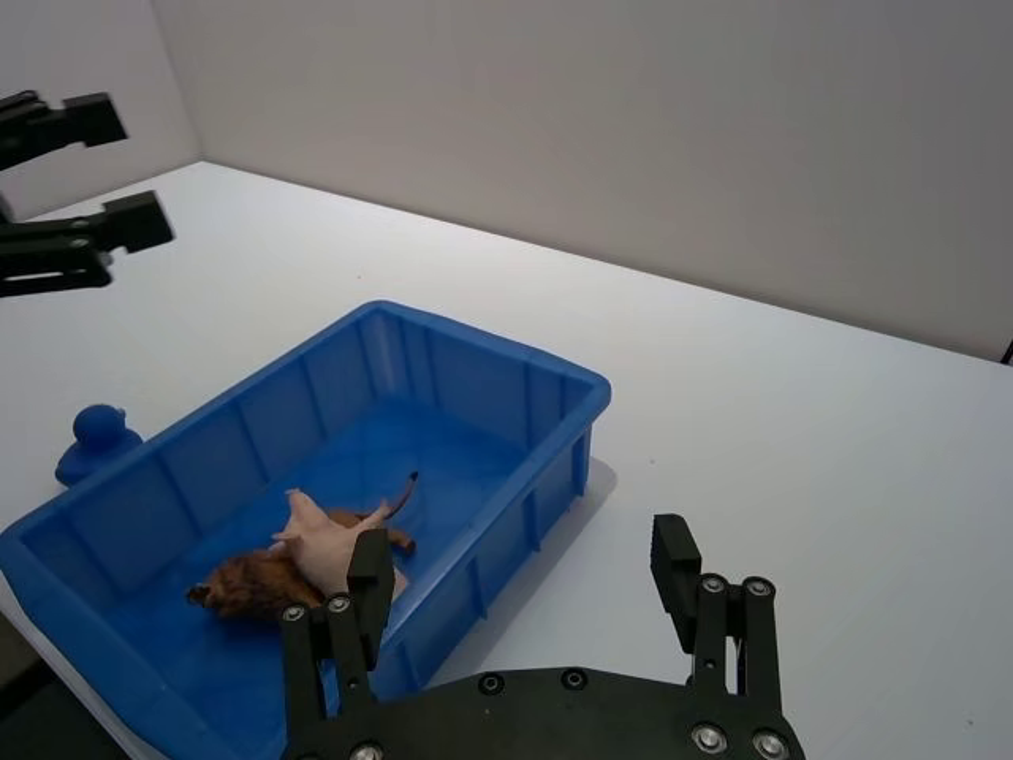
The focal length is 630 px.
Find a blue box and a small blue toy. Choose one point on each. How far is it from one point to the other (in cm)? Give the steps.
Blue box: at (402, 388), depth ≈ 43.0 cm
Small blue toy: at (103, 436), depth ≈ 37.6 cm
Gap in the image plane ≈ 17.6 cm
Depth gap = 43.0 - 37.6 = 5.4 cm
Total distance = √(gap in the image plane² + depth gap²) = √(17.6² + 5.4²) = 18.4 cm
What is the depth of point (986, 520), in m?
0.33
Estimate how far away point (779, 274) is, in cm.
50.2
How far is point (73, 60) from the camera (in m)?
0.73
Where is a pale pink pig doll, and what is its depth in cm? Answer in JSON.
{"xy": [322, 545], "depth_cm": 27.8}
